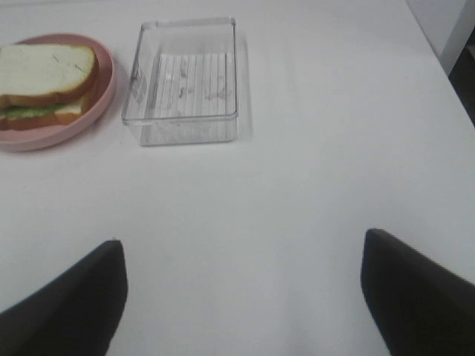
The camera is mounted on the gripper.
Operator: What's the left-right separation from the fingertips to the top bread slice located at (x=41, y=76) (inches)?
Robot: Left by 9.2 inches.
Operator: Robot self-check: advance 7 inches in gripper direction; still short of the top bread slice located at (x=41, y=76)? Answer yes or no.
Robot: Yes.
